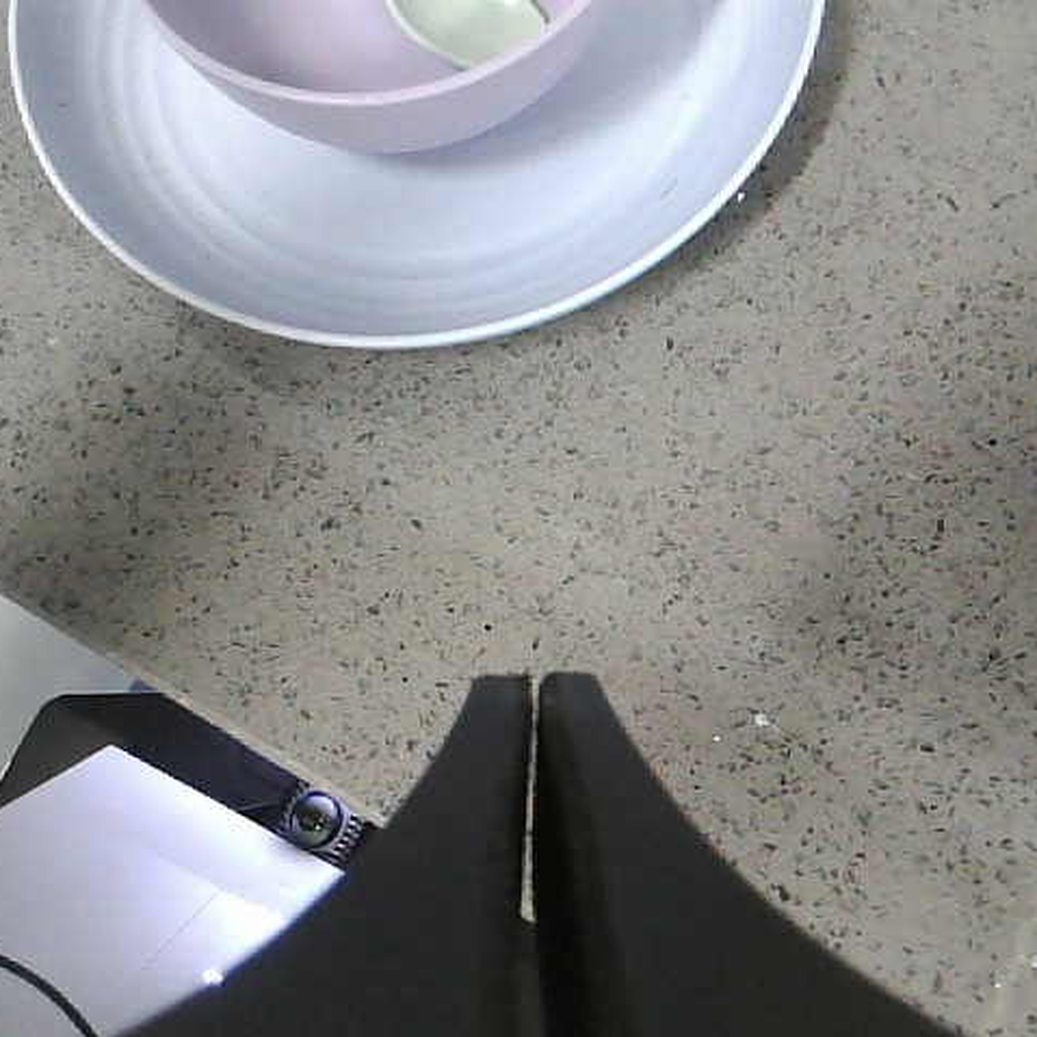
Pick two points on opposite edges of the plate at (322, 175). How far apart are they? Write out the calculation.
Physical size ≈ 17.7 cm
Endpoints: (46, 175), (747, 175)
Apparent size = 747 - 46 = 701 px
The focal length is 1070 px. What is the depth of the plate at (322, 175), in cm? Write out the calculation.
Depth = focal length · physical size / apparent size = 1070 · 17.7 / 701 = 27.0 cm
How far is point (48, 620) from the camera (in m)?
0.273
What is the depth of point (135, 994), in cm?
54.5
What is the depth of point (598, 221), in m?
0.284
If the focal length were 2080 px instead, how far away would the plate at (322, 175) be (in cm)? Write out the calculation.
Depth = focal length · physical size / apparent size = 2080 · 17.7 / 701 = 52.5 cm
